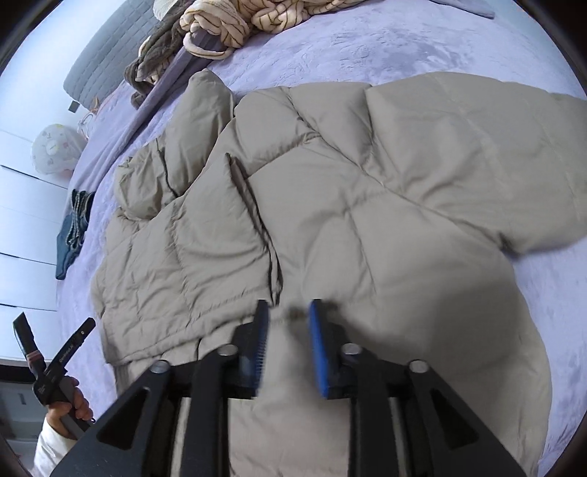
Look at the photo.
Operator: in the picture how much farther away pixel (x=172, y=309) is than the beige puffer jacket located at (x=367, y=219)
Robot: From the viewpoint, pixel (x=172, y=309) is farther than the beige puffer jacket located at (x=367, y=219) by approximately 7cm.
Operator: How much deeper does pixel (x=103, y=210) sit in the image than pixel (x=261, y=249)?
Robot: The depth gap between pixel (x=261, y=249) and the farther pixel (x=103, y=210) is 24cm.
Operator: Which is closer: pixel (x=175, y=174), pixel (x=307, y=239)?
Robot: Measured from the camera, the closer of pixel (x=175, y=174) and pixel (x=307, y=239) is pixel (x=307, y=239).
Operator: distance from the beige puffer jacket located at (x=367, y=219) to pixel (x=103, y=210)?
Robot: The estimated distance from pixel (x=103, y=210) to the beige puffer jacket located at (x=367, y=219) is 57cm.
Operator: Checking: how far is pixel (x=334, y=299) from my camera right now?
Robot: Looking through the camera, pixel (x=334, y=299) is about 13cm away.
